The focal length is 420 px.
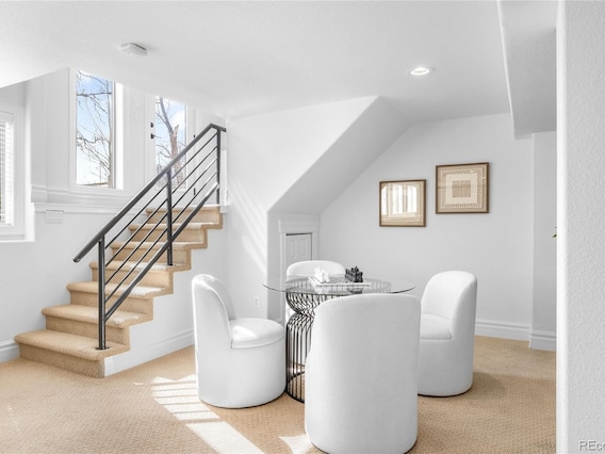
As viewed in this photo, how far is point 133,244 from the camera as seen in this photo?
4.68 meters

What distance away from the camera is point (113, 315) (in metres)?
3.51

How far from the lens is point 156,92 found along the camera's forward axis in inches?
140

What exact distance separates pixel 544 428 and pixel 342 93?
109 inches

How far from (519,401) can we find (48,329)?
3.80 m

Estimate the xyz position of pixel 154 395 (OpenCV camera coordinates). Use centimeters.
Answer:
(-97, 111, 281)

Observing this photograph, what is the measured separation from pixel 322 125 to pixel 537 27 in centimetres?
224

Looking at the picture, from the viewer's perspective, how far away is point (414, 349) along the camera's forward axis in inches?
79.9

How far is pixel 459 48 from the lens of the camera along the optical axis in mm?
2658

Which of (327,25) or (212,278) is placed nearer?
(327,25)

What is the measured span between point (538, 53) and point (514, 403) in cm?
206

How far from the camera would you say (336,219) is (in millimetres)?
5121

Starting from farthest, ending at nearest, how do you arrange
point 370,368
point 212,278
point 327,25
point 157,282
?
1. point 157,282
2. point 212,278
3. point 327,25
4. point 370,368

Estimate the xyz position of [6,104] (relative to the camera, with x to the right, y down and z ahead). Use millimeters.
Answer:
(-2555, -1055, 3699)

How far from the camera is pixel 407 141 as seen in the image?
4676 millimetres

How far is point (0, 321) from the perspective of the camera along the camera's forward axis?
11.5ft

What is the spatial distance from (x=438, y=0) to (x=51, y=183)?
3.74 m

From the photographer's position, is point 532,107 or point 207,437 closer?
point 207,437

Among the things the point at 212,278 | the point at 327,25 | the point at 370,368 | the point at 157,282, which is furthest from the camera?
the point at 157,282

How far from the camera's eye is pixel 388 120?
4179 mm

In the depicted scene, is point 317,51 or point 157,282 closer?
point 317,51

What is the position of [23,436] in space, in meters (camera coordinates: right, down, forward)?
(-1.48, 1.11, 2.27)

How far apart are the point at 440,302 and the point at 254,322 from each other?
1394 millimetres
